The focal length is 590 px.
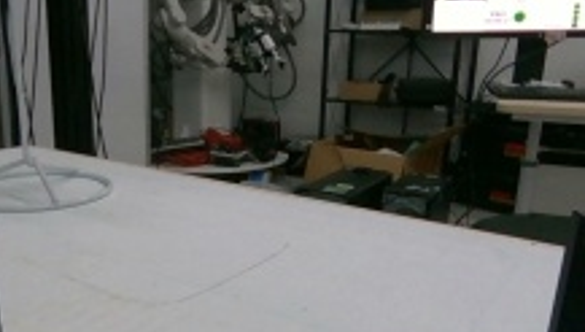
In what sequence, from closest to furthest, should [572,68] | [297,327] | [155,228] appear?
[297,327], [155,228], [572,68]

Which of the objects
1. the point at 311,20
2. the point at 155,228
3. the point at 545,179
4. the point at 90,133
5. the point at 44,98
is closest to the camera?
the point at 155,228

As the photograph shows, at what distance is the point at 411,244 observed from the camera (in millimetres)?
416

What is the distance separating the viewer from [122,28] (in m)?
2.24

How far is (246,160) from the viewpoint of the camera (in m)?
3.14

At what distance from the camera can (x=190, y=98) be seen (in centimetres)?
325.5

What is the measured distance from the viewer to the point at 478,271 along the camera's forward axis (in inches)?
14.69

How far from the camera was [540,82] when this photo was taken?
5.600ft

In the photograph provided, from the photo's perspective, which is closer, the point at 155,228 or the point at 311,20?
the point at 155,228

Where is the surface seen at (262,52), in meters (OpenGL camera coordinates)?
(-0.165, 0.584, -3.106)

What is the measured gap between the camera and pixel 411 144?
285.5 centimetres

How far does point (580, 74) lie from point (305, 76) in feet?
4.48

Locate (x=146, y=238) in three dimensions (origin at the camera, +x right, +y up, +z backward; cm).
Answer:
(-10.3, -5.1, -40.1)

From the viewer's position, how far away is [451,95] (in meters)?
2.95

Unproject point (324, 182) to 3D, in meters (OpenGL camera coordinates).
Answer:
(0.092, -0.051, -1.818)

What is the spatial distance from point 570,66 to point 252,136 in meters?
1.60

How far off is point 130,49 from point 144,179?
6.083 feet

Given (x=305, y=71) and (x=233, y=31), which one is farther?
(x=305, y=71)

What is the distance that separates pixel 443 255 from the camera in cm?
39.9

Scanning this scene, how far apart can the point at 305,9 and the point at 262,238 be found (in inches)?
122.67

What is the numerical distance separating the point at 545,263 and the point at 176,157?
2.76 m

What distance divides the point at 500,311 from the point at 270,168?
2874mm
